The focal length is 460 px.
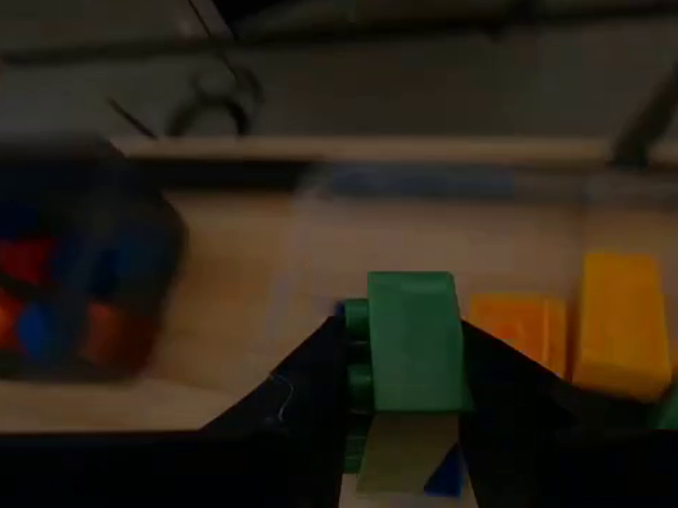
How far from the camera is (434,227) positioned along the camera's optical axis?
10.53 inches

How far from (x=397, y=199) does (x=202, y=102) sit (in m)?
1.49

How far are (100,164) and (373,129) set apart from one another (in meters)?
1.14

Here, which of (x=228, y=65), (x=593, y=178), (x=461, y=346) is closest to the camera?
(x=461, y=346)

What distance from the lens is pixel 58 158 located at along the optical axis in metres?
0.30

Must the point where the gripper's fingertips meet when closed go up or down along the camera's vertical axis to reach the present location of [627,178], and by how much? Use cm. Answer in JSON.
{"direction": "up", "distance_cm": 5.5}

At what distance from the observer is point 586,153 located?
24.2cm

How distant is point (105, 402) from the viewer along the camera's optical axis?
293mm

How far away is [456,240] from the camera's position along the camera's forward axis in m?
0.26

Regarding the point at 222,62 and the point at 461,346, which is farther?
the point at 222,62

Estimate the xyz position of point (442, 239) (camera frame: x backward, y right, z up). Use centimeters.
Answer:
(-26.3, 6.0, 0.9)

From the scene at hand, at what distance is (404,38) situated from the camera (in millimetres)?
1428

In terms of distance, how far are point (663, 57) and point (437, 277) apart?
1410 millimetres

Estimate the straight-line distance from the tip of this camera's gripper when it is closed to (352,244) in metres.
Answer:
0.17

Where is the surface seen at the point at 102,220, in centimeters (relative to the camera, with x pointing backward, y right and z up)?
(-24.7, -12.4, 1.7)

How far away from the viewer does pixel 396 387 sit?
8.5 centimetres

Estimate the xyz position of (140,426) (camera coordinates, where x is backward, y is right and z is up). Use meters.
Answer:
(-0.279, -0.119, -0.104)

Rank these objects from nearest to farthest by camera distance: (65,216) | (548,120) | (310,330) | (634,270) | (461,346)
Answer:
1. (461,346)
2. (634,270)
3. (310,330)
4. (65,216)
5. (548,120)

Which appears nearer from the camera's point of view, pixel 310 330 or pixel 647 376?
pixel 647 376

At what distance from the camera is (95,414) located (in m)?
0.29

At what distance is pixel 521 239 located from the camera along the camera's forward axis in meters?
0.25

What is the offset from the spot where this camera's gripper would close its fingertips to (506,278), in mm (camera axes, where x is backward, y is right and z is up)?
(-135, 75, 6)

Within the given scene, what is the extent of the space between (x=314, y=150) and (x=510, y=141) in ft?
0.40

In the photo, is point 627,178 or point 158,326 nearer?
point 627,178

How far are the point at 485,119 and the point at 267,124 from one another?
2.182 feet

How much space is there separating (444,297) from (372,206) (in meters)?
0.19

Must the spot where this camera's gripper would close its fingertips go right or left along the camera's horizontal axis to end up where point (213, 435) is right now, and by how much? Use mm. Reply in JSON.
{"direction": "left", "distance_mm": 25}
